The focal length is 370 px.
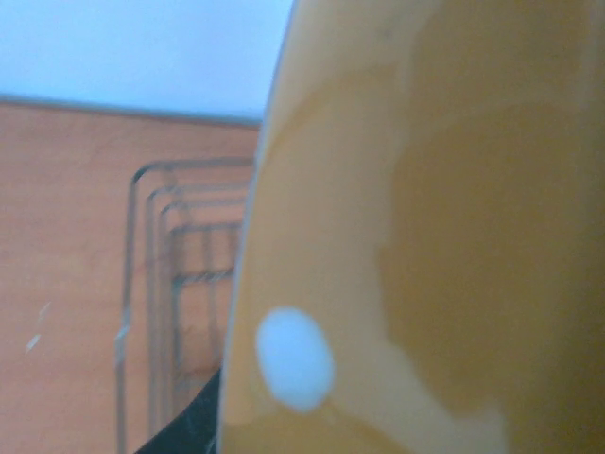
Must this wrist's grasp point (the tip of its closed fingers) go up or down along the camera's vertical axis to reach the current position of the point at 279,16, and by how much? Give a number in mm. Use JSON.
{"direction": "up", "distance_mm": 244}

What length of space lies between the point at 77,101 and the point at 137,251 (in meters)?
0.22

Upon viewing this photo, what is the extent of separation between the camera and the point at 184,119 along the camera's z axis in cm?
49.9

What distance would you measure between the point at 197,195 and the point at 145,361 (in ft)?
0.66

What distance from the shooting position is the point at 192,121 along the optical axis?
1.638ft

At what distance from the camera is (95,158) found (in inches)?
18.03

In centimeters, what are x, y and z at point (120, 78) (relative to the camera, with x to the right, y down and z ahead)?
(-21.4, -17.8, 43.9)

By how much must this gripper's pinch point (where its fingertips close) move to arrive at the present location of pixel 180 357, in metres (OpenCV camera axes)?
(-0.129, 0.104, 0.297)

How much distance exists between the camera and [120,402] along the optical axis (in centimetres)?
36.9

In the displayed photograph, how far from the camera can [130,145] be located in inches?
18.60

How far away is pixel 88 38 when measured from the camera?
0.39 m

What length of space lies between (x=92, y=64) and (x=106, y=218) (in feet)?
0.58

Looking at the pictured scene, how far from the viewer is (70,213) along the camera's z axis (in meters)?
0.43

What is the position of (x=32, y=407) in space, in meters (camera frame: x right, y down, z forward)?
(-0.259, 0.174, 0.355)

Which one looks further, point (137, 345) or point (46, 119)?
point (46, 119)

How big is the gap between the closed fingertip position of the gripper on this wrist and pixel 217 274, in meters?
0.35

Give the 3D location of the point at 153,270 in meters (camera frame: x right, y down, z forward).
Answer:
(-0.167, 0.049, 0.421)

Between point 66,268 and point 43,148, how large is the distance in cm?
16.1

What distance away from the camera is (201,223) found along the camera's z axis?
450 millimetres

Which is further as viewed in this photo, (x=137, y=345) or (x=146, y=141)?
(x=146, y=141)

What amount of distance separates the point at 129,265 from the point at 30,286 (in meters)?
0.10

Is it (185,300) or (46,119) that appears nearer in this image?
(185,300)

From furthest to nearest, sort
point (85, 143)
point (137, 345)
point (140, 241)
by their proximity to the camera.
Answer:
point (85, 143) → point (140, 241) → point (137, 345)

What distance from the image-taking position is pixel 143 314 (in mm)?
402

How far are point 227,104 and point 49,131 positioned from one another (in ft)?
0.74

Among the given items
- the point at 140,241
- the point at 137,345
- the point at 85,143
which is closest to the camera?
the point at 137,345
